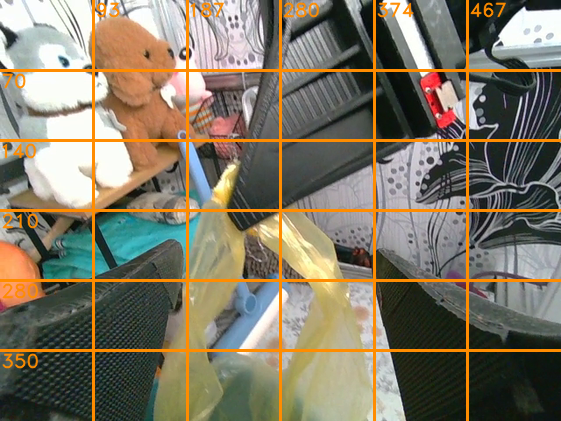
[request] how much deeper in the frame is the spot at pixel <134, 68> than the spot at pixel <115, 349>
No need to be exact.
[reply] 16 inches
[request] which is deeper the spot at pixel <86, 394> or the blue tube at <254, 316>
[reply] the blue tube at <254, 316>
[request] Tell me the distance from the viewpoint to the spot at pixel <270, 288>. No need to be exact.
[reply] 29 inches
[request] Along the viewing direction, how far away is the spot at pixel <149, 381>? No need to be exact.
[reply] 5 inches
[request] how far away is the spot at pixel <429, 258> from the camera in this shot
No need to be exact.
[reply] 32 inches
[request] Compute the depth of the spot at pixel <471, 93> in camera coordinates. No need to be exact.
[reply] 23 inches
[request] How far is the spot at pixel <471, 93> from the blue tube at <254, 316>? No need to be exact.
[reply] 22 inches
